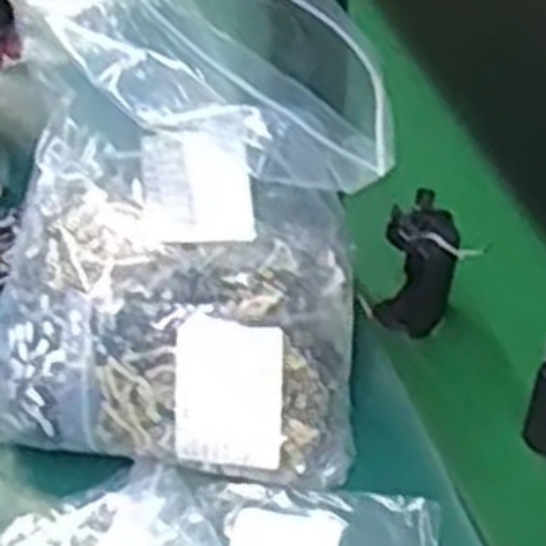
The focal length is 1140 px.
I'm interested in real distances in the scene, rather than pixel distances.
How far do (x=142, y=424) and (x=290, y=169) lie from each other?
0.461 ft

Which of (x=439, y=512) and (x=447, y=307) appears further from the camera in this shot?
(x=447, y=307)

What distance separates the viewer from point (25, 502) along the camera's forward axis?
567 mm

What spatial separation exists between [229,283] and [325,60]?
0.116 meters

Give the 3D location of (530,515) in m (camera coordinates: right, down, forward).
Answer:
(0.128, 0.122, 0.553)

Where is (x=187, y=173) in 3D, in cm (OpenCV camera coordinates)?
(-3.8, -4.5, 53.9)

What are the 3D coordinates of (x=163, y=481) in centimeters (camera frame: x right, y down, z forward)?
(-5.3, 10.2, 55.8)

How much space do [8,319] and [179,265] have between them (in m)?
0.092

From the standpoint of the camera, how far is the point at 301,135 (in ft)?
1.701

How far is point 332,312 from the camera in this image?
571mm

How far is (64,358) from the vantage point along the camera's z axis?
553mm

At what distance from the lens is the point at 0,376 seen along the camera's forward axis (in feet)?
1.865

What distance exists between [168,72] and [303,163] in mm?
71

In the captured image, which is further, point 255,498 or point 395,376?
point 395,376

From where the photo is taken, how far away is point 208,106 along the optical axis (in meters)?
0.517

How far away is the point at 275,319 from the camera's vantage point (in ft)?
1.805

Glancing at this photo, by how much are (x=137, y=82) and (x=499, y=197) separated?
11.45 inches

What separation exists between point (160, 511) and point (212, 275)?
0.115 metres

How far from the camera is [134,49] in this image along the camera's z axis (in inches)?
20.52

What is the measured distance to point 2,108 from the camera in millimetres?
810
